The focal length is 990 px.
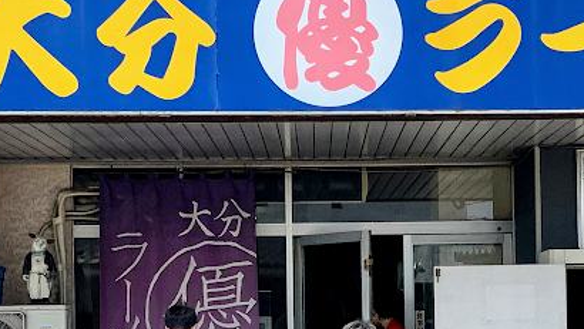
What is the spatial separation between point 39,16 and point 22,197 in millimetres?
3005

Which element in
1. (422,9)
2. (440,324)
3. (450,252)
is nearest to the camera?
(422,9)

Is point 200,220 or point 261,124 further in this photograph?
point 200,220

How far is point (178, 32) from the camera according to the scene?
6.85m

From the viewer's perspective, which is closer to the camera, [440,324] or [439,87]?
[439,87]

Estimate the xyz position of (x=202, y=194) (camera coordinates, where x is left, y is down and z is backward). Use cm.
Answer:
(82, 28, -931)

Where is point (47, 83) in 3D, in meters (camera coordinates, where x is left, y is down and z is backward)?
(1.63, -0.54, -6.88)

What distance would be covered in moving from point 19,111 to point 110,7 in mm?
931

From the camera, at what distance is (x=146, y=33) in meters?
6.85

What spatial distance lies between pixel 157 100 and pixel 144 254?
270 centimetres

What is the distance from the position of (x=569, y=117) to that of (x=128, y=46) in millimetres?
3102

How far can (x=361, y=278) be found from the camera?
31.1 feet

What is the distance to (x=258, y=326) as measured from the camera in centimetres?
924

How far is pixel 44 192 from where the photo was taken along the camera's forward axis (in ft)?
31.0

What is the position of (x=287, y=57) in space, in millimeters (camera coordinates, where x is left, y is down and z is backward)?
(30, -733, -6854)

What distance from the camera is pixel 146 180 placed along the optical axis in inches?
369

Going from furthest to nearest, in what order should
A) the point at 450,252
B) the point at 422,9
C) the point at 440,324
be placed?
the point at 450,252
the point at 440,324
the point at 422,9

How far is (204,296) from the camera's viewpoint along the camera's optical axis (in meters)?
9.20

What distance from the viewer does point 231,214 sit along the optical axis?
30.4 ft

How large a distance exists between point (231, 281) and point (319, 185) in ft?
4.18

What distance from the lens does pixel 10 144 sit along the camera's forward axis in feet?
27.8

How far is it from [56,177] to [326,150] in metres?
2.56

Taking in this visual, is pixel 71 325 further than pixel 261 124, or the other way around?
pixel 71 325
